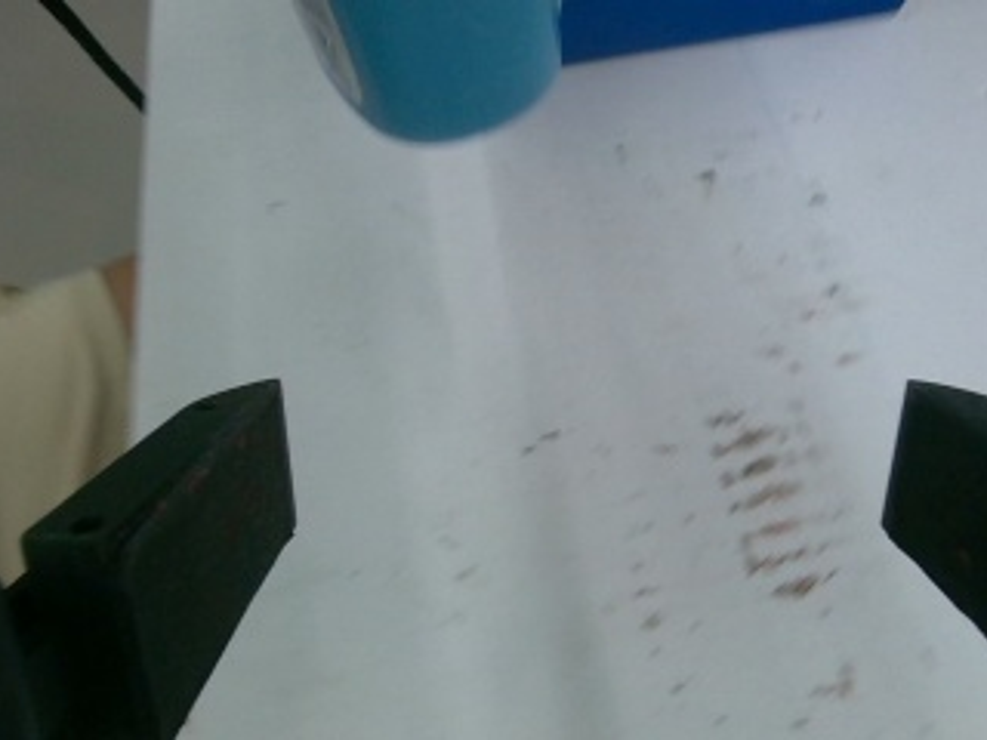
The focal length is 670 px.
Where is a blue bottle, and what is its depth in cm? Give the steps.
Position in the image: (439, 66)
Edges: (328, 70), (556, 70)
Apparent size = 556 − 328 = 228 px
Real size ≈ 4.4 cm
Depth = focal length × real size / apparent size = 670 × 4.4 / 228 = 12.9 cm
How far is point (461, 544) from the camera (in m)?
0.25
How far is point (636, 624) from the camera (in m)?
0.24
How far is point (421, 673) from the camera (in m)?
0.23
